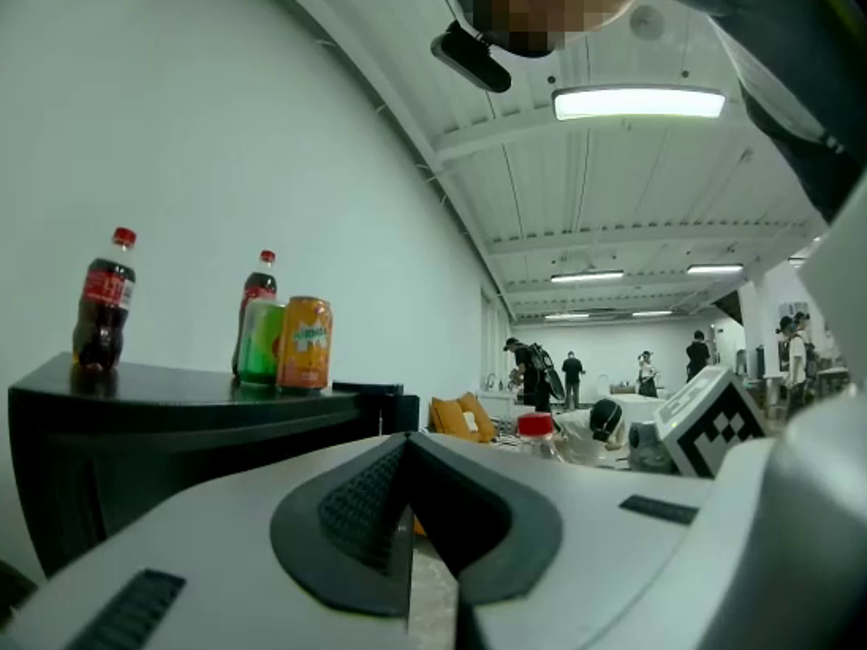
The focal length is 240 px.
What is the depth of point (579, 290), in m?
4.075
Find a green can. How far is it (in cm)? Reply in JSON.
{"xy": [263, 318], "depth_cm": 28.4}
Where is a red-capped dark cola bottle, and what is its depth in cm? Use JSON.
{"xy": [260, 287], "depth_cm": 39.0}
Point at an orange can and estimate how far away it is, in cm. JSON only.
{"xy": [306, 343], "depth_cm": 26.5}
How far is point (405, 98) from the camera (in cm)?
130.9
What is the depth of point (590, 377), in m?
4.510
